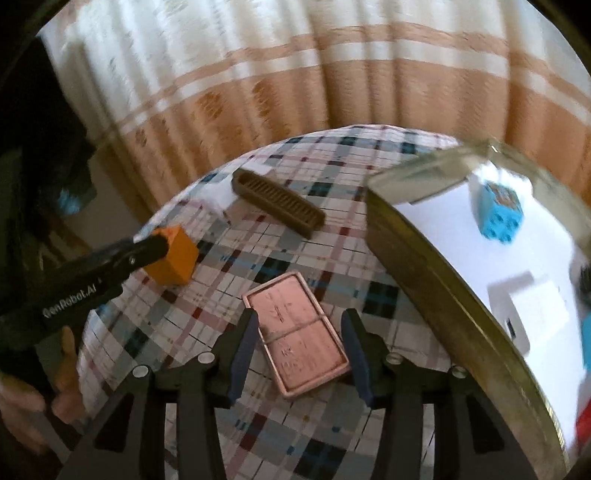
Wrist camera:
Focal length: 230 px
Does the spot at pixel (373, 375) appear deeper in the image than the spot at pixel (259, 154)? No.
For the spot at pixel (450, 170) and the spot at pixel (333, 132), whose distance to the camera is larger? The spot at pixel (333, 132).
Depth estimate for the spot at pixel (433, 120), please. 28.5 cm.
